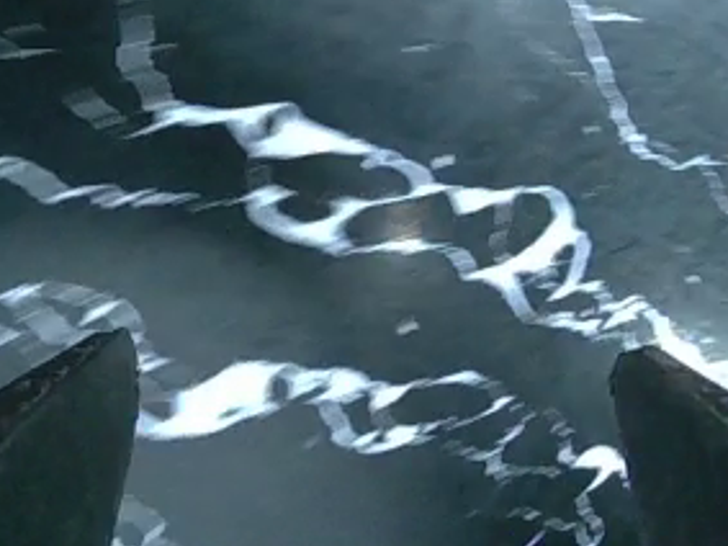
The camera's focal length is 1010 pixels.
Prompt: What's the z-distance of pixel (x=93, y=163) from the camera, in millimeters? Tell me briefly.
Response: About 196 mm from the camera.

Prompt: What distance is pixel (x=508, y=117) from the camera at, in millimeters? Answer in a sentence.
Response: The camera is 211 mm from pixel (x=508, y=117).

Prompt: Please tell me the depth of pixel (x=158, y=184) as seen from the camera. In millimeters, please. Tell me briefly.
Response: 201 mm or so.

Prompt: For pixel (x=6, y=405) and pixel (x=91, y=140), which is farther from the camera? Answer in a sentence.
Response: I'd go with pixel (x=91, y=140).

